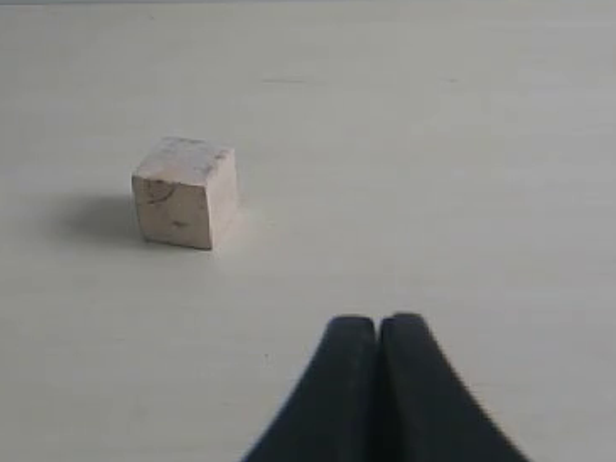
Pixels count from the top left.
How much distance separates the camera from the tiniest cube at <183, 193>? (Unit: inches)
16.0 inches.

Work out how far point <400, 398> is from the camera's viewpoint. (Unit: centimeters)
9.4 centimeters.

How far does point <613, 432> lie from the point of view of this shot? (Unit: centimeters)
32.4 centimeters.

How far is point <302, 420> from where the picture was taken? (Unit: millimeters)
89 millimeters.

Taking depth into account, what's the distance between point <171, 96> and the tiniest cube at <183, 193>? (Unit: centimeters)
16.1 centimeters.

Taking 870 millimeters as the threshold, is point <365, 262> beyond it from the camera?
No.

